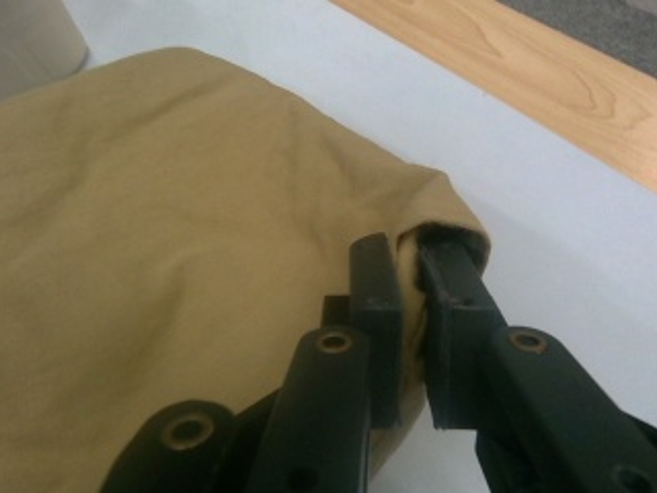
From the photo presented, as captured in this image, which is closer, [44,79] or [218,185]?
[218,185]

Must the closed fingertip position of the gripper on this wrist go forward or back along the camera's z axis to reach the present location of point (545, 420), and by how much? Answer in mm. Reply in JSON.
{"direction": "back", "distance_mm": 59}

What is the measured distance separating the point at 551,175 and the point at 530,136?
0.027 metres

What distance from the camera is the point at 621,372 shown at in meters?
0.172

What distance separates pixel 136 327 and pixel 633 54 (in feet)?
4.551

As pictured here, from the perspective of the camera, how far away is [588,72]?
276 millimetres

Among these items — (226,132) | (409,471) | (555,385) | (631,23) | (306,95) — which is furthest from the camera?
(631,23)

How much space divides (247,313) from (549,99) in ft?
0.752

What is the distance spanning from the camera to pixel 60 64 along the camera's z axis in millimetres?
289

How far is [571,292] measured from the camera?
0.625 feet

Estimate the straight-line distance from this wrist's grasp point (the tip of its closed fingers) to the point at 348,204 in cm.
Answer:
7.5

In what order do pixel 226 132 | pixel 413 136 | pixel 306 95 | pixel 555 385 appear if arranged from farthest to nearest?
pixel 306 95 → pixel 413 136 → pixel 226 132 → pixel 555 385

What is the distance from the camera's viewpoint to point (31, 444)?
12.5cm

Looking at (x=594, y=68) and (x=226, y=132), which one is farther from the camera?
(x=594, y=68)

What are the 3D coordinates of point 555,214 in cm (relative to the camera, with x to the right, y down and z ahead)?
(11.1, -1.6, 20.9)

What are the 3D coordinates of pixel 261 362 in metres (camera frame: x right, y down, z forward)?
(-0.022, 0.038, 0.149)

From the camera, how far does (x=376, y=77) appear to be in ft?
0.879

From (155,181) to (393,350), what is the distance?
0.463ft

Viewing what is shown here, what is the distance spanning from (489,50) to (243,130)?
197 millimetres

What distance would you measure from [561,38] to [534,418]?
321 millimetres

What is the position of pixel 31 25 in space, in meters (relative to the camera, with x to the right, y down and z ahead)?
(-0.166, -0.125, 0.263)

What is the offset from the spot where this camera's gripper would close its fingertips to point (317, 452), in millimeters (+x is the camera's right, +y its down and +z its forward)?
(-19, 17, -61)

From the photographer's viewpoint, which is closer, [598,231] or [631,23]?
[598,231]

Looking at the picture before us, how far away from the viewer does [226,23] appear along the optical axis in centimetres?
31.0

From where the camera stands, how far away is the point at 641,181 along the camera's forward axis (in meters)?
0.233

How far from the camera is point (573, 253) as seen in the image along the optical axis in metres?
0.199

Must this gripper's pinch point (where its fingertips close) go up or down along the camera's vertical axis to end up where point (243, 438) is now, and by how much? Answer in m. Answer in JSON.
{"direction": "down", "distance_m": 0.020}
